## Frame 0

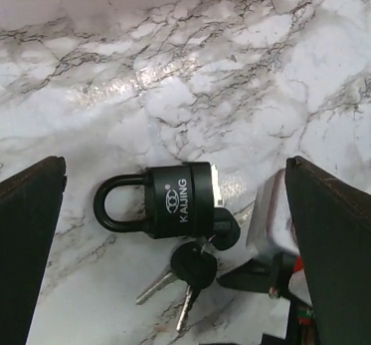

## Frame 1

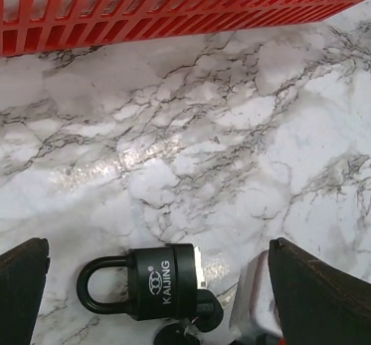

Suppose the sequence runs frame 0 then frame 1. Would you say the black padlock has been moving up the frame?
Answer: no
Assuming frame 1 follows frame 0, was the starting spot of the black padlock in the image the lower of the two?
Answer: no
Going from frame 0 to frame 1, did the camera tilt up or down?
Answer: up
